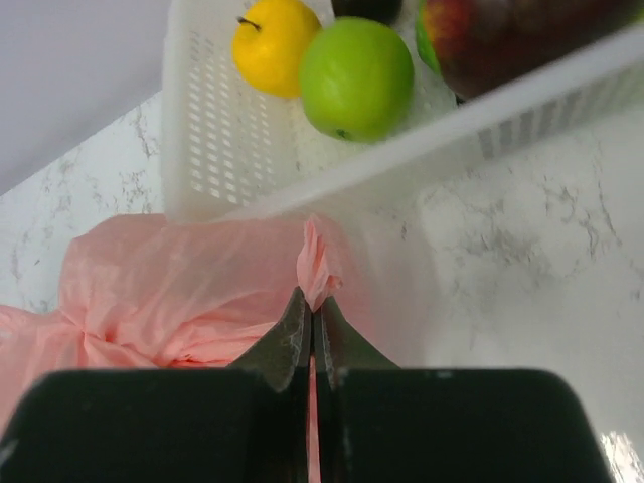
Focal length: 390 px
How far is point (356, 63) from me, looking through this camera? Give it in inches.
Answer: 9.5 inches
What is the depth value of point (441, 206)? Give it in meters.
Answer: 0.270 meters
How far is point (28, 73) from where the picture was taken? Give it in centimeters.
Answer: 48.6 centimeters
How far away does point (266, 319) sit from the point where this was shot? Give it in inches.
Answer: 7.6 inches
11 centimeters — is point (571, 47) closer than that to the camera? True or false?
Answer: false
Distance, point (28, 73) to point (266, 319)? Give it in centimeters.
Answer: 51.1 centimeters
